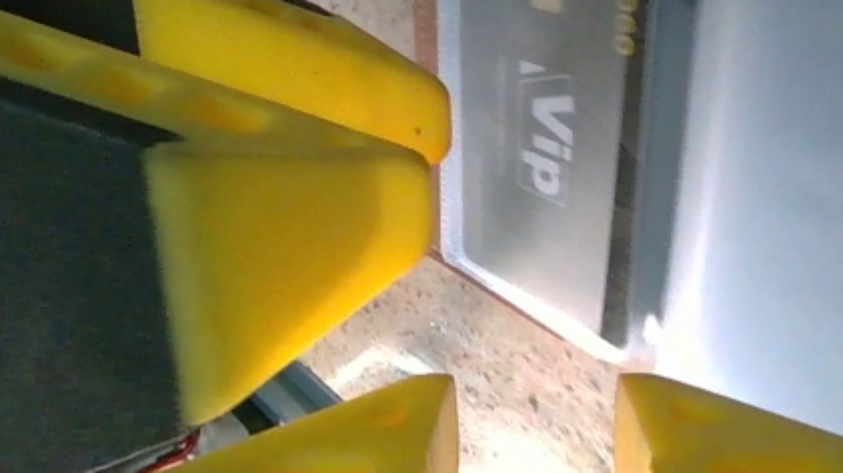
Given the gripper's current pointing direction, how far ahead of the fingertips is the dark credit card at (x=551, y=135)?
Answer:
Roughly 7.9cm
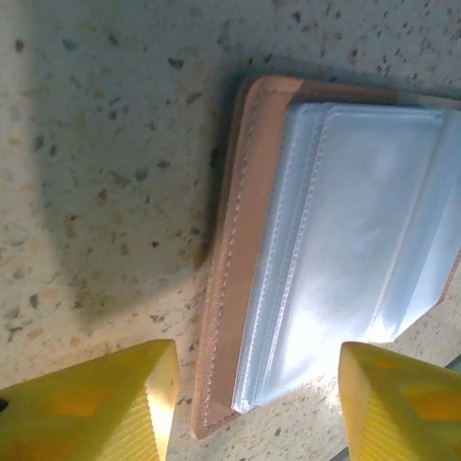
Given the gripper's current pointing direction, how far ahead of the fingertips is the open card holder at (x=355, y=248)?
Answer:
Roughly 3.5cm
